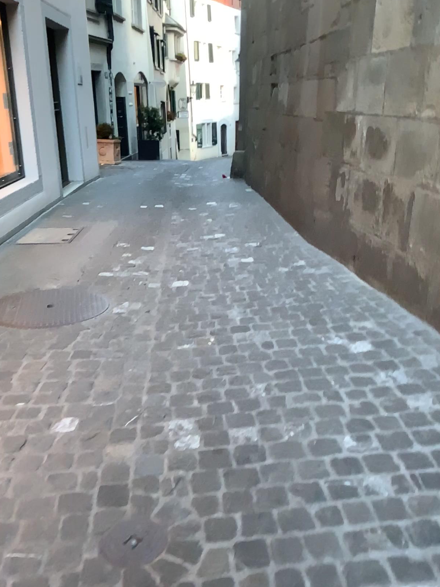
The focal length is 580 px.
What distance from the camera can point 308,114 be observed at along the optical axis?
4.74 m

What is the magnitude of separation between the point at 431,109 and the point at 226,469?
205 cm

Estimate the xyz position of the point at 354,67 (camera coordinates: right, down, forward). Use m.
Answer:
(0.88, -1.47, 3.74)

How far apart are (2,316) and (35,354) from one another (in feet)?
2.01

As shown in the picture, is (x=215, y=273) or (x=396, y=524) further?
(x=215, y=273)

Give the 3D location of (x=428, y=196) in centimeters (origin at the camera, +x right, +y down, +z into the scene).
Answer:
(106, -49, 292)

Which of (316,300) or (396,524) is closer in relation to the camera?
(396,524)

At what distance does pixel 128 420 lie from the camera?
227 centimetres

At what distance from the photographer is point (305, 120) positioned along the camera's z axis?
4.83 meters

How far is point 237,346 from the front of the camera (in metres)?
2.86

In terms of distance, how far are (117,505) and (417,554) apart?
88 centimetres

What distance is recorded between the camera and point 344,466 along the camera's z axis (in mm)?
1906

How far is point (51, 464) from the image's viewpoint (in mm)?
2012

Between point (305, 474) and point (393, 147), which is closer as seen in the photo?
point (305, 474)

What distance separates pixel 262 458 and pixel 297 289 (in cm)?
179

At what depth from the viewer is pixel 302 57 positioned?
4.85 metres

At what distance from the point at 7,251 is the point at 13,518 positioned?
130 inches

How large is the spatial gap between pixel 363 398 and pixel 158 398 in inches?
32.9

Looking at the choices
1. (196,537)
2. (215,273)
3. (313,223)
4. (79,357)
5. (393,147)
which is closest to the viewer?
(196,537)

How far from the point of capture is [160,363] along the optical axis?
275 cm

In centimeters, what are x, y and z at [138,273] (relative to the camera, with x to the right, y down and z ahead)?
(-57, -15, 411)

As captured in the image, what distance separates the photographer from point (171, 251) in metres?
4.63

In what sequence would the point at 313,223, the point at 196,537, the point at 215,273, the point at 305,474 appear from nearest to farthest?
the point at 196,537 → the point at 305,474 → the point at 215,273 → the point at 313,223
